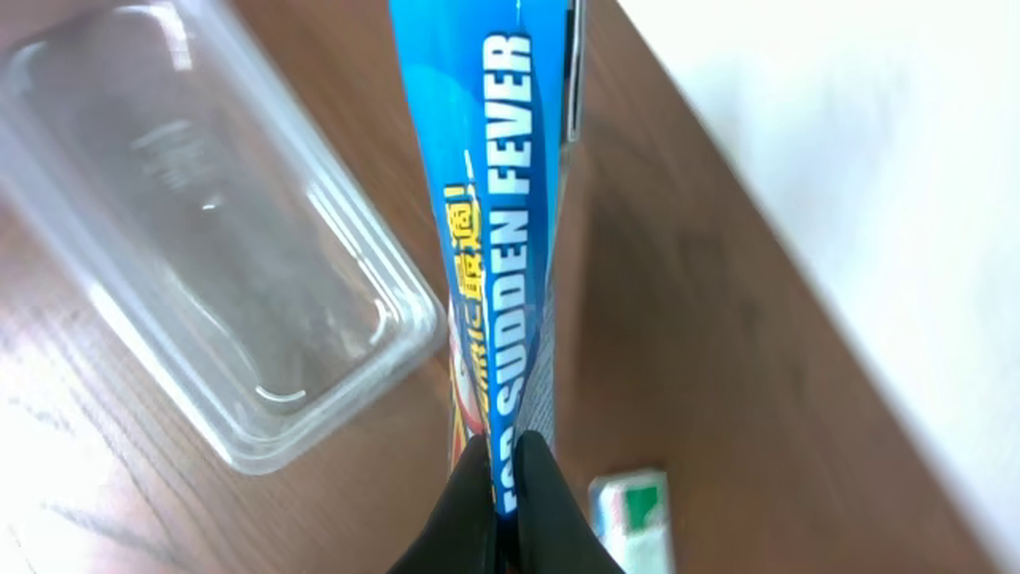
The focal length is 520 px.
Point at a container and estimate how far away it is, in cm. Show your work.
Pixel: (179, 184)
Endpoints: (90, 297), (317, 134)
Apparent span = √((317 − 90)² + (297 − 134)²) = 279 px
Physical span ≈ 17.9 cm
Distance from the camera = focal length × physical span / apparent span = 520 × 17.9 / 279 = 33.4 cm
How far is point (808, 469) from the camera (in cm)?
47.8
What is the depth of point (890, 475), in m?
0.508
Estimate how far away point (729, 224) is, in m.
0.481
